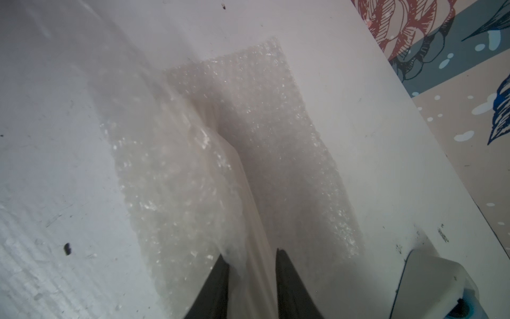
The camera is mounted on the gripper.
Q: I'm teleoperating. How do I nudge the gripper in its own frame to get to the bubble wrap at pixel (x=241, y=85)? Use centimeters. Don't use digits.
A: one centimetre to the left, then seven centimetres up, then fifteen centimetres forward
